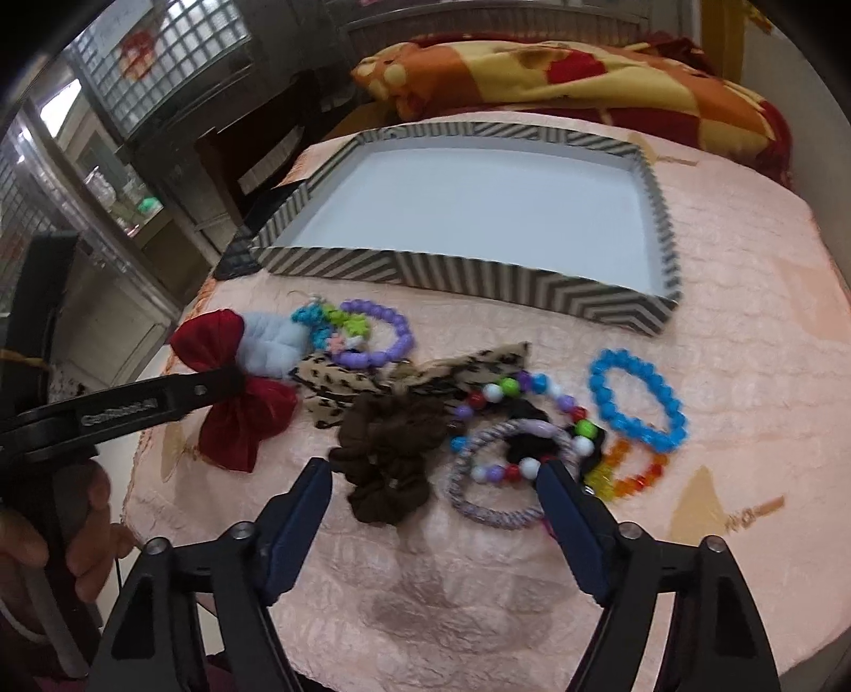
Tip to tip, the brown scrunchie @ (385,436) measures about 6.8cm.
The brown scrunchie @ (385,436) is approximately 4.4cm in width.
The striped tray lies at roughly 22.8cm from the camera.
